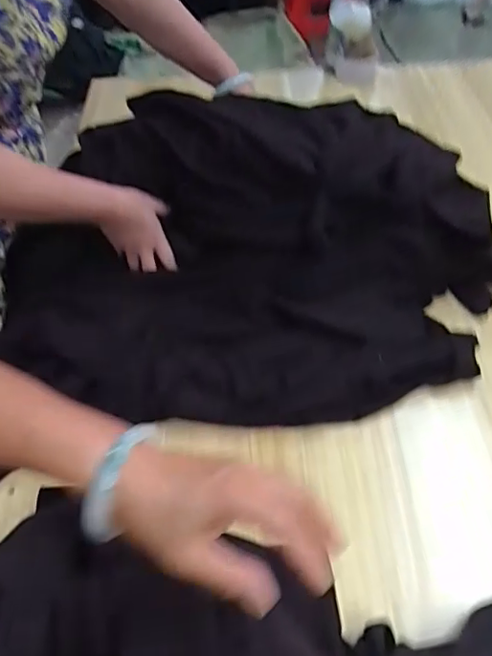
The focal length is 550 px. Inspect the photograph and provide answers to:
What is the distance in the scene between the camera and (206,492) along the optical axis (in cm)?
31.8

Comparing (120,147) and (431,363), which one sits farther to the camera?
(120,147)

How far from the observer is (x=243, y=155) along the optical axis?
0.627 m

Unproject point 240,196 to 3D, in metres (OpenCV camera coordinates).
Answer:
(-0.007, -0.159, 0.659)

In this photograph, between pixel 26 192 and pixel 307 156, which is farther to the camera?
pixel 307 156

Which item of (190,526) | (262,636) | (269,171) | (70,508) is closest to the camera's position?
(190,526)

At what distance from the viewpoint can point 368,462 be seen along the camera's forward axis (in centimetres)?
57.4

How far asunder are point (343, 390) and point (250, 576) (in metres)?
0.296

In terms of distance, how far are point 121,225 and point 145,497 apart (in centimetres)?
38.9

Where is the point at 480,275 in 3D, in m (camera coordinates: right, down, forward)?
(0.312, -0.070, 0.731)

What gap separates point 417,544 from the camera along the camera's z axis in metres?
0.529

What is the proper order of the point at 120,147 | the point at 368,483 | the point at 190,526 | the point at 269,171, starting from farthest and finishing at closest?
the point at 120,147 → the point at 269,171 → the point at 368,483 → the point at 190,526

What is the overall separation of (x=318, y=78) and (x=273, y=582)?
39.78 inches

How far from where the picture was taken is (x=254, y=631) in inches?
14.35

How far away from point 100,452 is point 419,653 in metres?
0.316

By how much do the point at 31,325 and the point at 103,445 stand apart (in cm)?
35.4

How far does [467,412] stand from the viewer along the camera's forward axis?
0.610 metres

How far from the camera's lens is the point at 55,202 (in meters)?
0.556

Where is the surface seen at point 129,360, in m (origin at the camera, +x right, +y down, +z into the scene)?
(-0.132, 0.036, 0.619)

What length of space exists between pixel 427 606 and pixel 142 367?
370 millimetres

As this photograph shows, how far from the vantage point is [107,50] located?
2494mm

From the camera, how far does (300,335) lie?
60.6cm

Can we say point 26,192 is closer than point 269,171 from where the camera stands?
Yes
